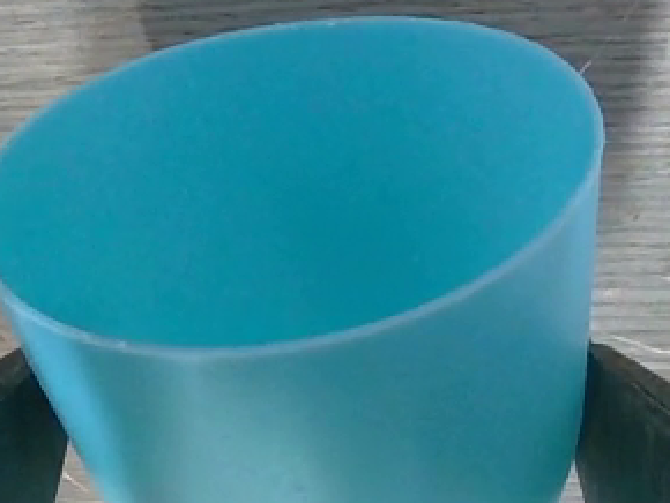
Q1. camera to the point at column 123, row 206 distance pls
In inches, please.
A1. Close to 5.4 inches.

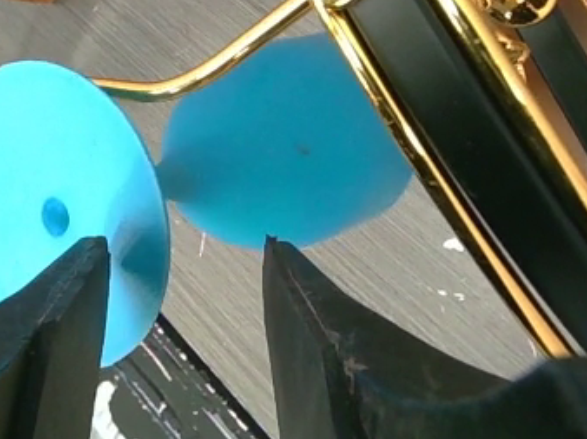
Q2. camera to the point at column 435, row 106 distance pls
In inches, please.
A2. Close to 3.7 inches.

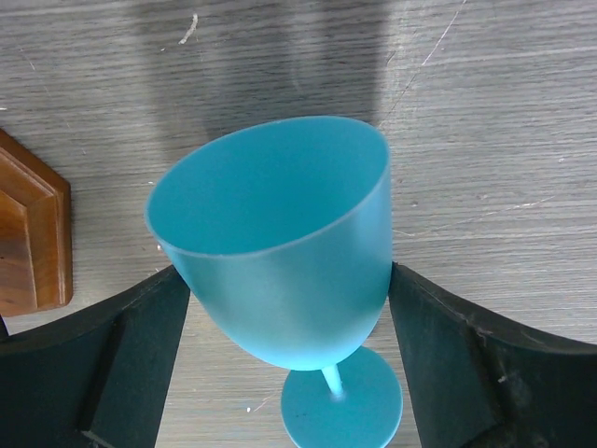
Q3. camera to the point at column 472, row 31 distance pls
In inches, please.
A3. Close to 5.1 inches.

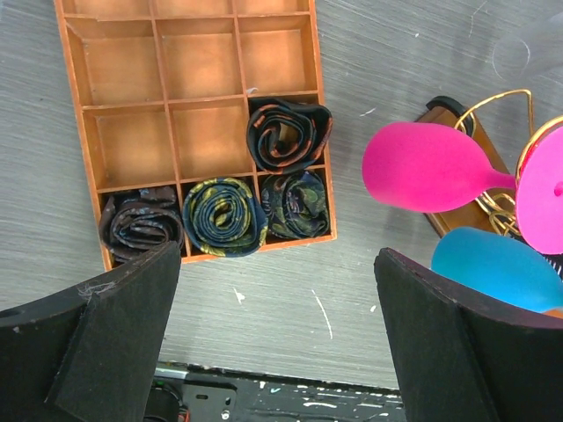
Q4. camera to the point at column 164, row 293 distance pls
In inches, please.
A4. Close to 5.1 inches.

